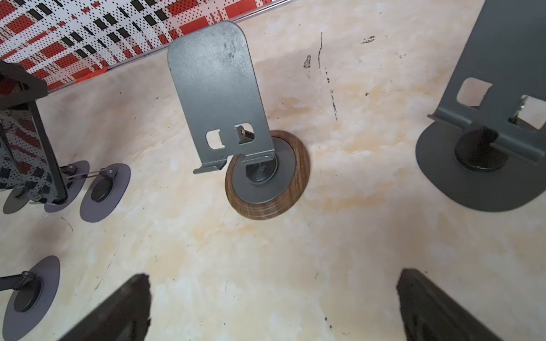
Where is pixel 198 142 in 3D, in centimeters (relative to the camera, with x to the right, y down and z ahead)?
(-6.2, -2.3, 21.5)

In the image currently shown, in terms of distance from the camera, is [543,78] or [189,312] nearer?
[543,78]

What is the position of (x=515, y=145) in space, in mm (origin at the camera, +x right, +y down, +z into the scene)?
(136, -13, 142)

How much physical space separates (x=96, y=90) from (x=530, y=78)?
66.4 cm

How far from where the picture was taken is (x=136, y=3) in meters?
0.495

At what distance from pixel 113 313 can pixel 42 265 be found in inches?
14.78

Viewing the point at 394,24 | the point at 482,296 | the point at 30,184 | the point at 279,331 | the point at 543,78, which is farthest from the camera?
the point at 30,184

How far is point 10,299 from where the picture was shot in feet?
1.110

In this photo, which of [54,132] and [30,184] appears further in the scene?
[54,132]

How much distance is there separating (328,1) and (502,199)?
32.0cm

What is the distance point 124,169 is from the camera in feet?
1.210

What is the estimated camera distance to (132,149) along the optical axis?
387 millimetres

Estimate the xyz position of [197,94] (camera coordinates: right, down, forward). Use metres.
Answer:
(-0.060, -0.057, 0.200)

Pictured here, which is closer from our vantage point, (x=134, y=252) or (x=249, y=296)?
(x=249, y=296)

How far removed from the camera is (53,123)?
1.797 ft

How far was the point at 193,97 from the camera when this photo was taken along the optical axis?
7.92 inches

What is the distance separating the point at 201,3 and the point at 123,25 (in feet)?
0.625

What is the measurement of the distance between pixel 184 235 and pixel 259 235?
8.8 centimetres

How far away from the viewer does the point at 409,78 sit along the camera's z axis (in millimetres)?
250

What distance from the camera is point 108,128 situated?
1.464 ft

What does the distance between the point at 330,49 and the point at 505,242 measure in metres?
0.248

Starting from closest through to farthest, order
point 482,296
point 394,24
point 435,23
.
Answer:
point 482,296, point 435,23, point 394,24

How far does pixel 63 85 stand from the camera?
695 millimetres
